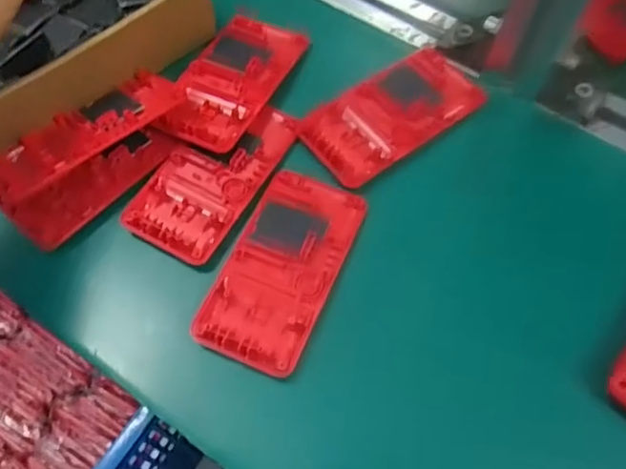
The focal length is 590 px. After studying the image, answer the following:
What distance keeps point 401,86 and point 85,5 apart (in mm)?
239

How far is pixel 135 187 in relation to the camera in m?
0.37

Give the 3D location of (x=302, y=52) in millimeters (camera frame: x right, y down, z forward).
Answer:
(-8, -129, 418)

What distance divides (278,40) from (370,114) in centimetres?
8.8

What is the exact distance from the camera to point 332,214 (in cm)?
35.7

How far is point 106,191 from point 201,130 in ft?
0.23

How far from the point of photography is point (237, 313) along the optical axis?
12.99 inches

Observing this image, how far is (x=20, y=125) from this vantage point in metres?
0.36

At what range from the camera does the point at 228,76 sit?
1.303ft

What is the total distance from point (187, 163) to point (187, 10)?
106 mm

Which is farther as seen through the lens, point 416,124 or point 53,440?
point 53,440

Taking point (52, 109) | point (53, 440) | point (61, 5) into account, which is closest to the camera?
point (52, 109)

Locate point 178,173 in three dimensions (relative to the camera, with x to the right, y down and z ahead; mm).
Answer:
(-85, -39, 370)

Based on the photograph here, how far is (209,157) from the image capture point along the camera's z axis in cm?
37.2

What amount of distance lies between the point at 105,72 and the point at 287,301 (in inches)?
7.51

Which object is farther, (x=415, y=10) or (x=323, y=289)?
(x=415, y=10)

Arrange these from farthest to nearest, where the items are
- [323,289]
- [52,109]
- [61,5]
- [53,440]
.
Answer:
1. [53,440]
2. [61,5]
3. [52,109]
4. [323,289]

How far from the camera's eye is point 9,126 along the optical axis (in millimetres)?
353

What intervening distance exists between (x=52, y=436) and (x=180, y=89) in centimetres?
63.0

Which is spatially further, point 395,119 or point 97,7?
point 97,7

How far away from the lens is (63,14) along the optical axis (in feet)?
1.39

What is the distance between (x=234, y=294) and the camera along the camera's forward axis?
0.33 metres

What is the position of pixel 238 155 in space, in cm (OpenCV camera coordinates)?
(-4.7, -5.0, 37.1)
